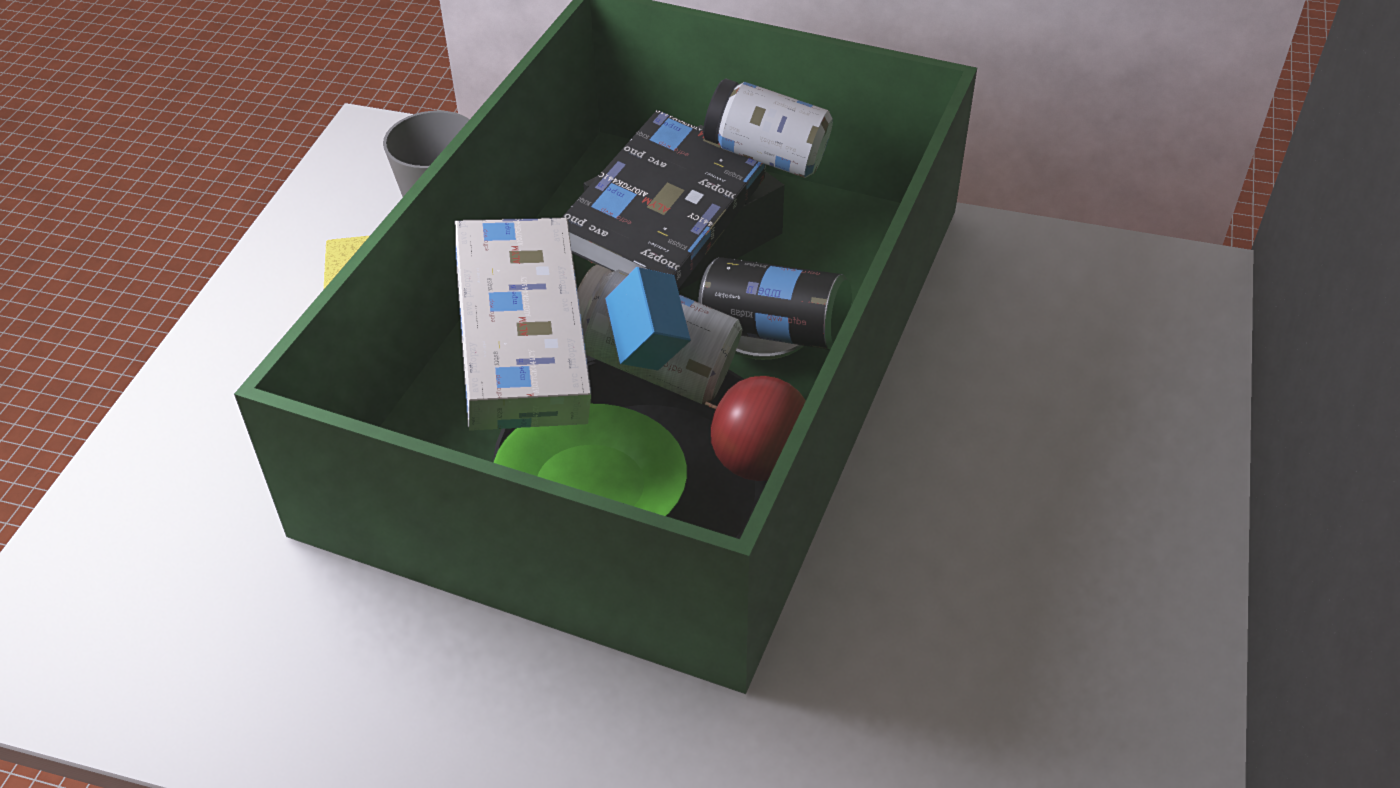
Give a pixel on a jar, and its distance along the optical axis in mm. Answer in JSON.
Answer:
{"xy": [768, 127], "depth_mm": 1259}

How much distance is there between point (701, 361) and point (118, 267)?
1.741 m

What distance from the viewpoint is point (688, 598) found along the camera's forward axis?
0.982 metres

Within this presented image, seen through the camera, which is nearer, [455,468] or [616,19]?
[455,468]

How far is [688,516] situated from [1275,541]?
0.448 meters

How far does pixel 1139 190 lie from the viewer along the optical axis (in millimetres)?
1702

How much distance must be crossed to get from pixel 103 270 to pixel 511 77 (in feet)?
4.943

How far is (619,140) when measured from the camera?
1.506 m

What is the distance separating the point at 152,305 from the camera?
244.6 centimetres

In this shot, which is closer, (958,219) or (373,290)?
(373,290)

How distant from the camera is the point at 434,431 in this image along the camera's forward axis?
1222 millimetres

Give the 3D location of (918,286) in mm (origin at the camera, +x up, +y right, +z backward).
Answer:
(101, 205, -1319)

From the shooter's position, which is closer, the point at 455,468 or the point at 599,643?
the point at 455,468

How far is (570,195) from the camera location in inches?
56.80

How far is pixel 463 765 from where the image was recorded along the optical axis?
100.8 cm

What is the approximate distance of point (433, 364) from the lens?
1.278 m

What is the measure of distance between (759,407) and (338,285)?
1.126 feet

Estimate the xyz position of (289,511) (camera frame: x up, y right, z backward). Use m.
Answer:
(-0.093, -0.325, -1.116)

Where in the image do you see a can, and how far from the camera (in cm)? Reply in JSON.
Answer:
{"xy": [778, 300], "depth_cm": 120.2}
